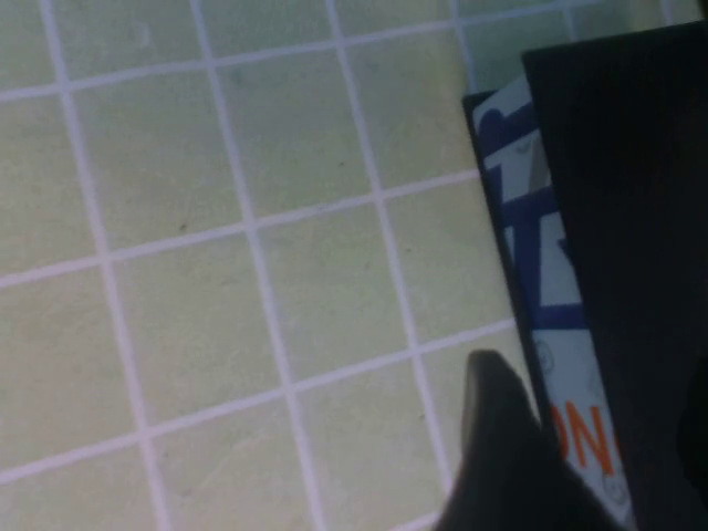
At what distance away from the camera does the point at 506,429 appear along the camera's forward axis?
0.088m

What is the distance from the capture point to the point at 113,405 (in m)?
0.177

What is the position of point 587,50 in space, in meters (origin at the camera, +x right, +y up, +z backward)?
(0.064, 0.062, -0.182)

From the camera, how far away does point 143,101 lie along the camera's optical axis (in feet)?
0.614

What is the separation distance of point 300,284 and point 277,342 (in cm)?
1.8

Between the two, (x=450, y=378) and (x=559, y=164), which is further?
(x=450, y=378)

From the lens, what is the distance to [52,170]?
0.179 m

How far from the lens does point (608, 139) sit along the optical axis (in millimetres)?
182

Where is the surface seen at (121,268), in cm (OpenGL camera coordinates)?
(-6.2, 0.3, -18.1)

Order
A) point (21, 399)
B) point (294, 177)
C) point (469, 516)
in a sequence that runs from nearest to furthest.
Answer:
point (469, 516), point (21, 399), point (294, 177)

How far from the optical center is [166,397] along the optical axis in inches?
7.13

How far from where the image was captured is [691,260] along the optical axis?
18.6 cm

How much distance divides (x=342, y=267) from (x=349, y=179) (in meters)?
0.026

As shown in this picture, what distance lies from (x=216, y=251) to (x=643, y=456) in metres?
0.126

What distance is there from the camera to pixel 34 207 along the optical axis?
0.177 metres

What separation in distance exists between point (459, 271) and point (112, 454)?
0.365ft

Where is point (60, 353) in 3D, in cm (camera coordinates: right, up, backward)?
(-7.6, -1.9, -17.5)

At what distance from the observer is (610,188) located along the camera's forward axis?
181 millimetres

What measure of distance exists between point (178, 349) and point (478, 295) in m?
0.091

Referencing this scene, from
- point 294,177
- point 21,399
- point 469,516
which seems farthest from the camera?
point 294,177

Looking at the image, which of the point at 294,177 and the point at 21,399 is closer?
the point at 21,399

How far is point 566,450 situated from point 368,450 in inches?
2.27

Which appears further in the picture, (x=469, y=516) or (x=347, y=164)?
(x=347, y=164)
